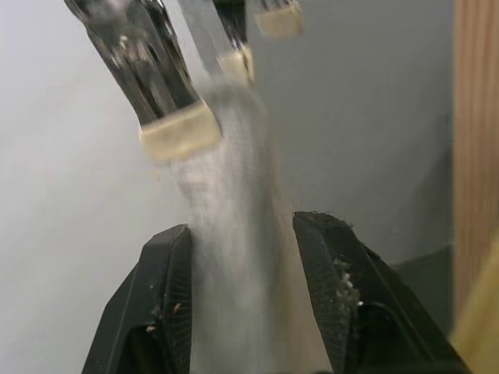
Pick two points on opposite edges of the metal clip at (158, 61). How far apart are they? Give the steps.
Physical size: about 1.7 cm
Edges: (118, 84), (180, 50)
Size in the image = sqrt((180 - 118)^2 + (84 - 50)^2) = 71 px
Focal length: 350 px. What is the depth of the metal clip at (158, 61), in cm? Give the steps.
Depth = focal length * physical size / size in the image = 350 * 1.7 / 71 = 8.4 cm
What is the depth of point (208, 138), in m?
0.092
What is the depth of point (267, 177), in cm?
10.2
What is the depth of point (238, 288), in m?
0.098
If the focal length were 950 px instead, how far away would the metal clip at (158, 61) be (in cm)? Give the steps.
Depth = focal length * physical size / size in the image = 950 * 1.7 / 71 = 22.7 cm
